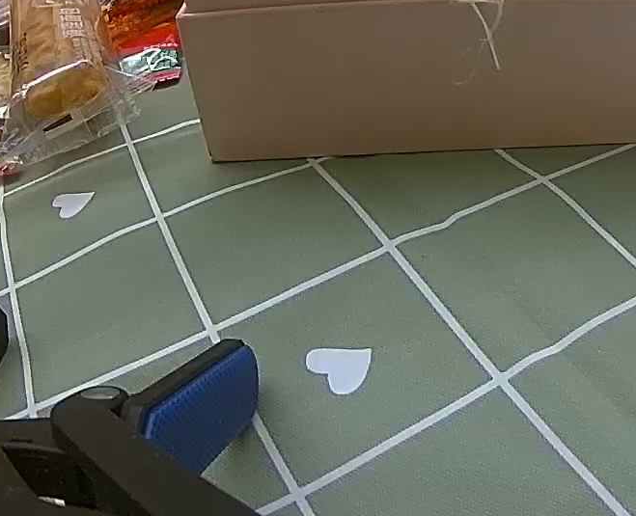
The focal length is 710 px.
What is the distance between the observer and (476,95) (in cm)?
19.9

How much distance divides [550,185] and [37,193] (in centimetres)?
16.4

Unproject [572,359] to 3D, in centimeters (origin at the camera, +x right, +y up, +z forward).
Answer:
(5.5, -2.3, 15.2)

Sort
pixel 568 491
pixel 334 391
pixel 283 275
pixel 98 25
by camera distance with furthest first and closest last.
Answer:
pixel 98 25
pixel 283 275
pixel 334 391
pixel 568 491

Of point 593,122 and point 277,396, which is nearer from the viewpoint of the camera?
point 277,396

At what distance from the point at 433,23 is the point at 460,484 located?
11.8 centimetres

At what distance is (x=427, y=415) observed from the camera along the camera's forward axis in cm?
15.0

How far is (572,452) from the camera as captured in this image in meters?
0.136

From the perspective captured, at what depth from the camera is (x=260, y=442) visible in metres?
0.152

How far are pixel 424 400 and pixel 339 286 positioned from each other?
0.040 meters

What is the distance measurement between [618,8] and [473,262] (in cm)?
8.1

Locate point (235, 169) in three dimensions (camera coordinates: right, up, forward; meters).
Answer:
(-0.026, 0.027, 0.221)

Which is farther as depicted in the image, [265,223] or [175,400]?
[265,223]

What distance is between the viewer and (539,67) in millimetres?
191

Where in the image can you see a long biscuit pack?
(49, 31)

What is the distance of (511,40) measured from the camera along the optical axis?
18.7 cm

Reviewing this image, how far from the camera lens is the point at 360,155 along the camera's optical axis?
8.52 inches

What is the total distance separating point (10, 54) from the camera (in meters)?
0.280

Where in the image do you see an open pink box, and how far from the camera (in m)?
(512, 69), 0.193 m
